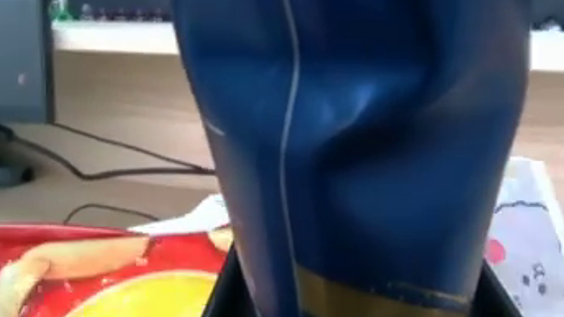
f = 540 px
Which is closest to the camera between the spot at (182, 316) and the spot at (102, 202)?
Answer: The spot at (182, 316) is nearer the lens.
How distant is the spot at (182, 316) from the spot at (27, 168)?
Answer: 557 millimetres or so.
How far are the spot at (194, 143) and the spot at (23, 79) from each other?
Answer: Roughly 175 millimetres in a straight line.
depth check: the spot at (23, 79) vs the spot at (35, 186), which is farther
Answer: the spot at (35, 186)
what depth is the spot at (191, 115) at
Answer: Its depth is about 577 millimetres.
